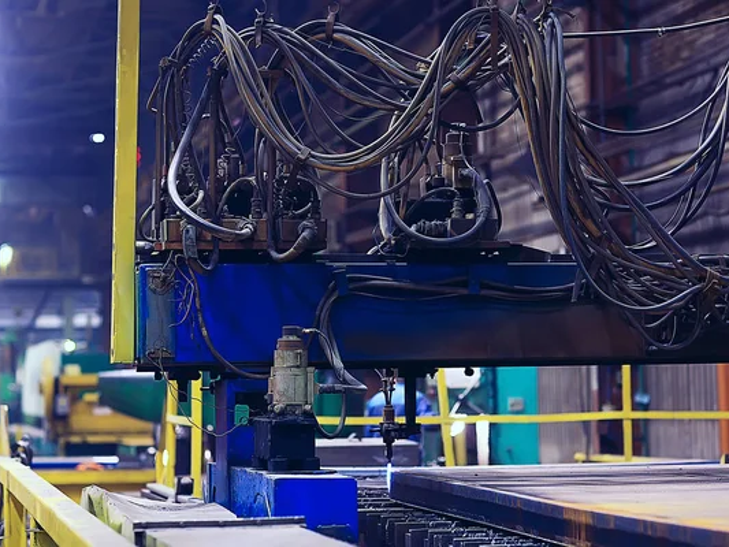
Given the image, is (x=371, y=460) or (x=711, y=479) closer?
(x=711, y=479)

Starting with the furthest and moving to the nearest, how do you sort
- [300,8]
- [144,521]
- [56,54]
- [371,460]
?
[56,54], [300,8], [371,460], [144,521]

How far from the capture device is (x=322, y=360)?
4120mm

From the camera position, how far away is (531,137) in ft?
13.7

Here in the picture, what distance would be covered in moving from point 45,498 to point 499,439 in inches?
354

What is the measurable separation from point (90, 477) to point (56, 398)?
226 inches

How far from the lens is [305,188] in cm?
433

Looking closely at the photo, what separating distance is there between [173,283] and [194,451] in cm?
346

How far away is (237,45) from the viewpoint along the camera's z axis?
4.21 m

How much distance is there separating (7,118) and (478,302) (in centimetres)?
2209

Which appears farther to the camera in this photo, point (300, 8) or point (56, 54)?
point (56, 54)

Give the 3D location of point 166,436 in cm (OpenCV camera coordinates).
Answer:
(-129, 106, 850)

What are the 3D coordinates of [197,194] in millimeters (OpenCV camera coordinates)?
(-561, -264, 4400)

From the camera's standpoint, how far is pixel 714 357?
448cm

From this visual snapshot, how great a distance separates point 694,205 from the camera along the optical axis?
5218mm

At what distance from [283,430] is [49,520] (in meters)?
0.78

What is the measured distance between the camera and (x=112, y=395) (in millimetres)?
14049

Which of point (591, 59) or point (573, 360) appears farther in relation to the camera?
point (591, 59)

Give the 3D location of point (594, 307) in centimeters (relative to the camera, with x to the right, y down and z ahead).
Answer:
(76, 11, 436)

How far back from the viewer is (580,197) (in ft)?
13.8

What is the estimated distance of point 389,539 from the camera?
415 cm

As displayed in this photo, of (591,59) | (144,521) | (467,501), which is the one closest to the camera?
(144,521)

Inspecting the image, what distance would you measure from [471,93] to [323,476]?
1624mm
